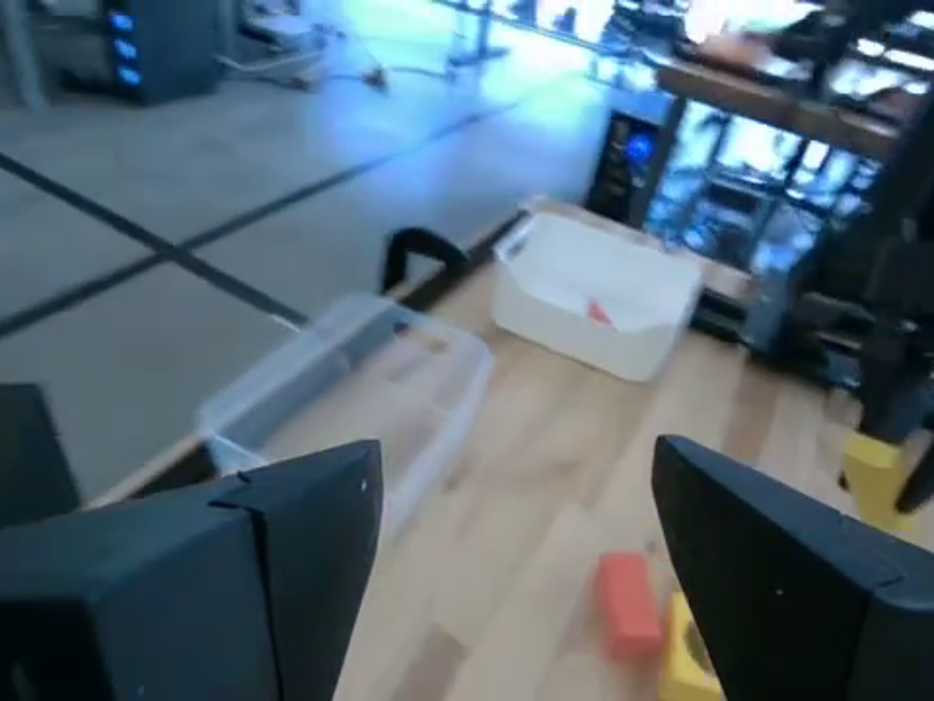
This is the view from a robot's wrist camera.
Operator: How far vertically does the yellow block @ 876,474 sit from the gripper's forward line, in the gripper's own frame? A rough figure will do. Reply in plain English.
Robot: Looking through the wrist camera, the vertical separation between the gripper's forward line and the yellow block @ 876,474 is 12 centimetres down.
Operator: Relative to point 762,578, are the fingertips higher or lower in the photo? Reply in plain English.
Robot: In the photo, the fingertips appear higher than point 762,578.
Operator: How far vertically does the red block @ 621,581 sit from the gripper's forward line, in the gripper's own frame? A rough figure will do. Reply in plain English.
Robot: Looking through the wrist camera, the vertical separation between the gripper's forward line and the red block @ 621,581 is 23 centimetres down.
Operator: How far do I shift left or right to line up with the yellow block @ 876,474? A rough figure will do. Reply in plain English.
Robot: The arm's lateral step to align the jaws with the yellow block @ 876,474 is 21 centimetres right.
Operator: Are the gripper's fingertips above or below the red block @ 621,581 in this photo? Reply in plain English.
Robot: The gripper's fingertips appear above the red block @ 621,581 in the photo.
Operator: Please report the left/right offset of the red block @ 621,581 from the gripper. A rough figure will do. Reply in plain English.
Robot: The arm's lateral step to align the jaws with the red block @ 621,581 is 10 centimetres right.
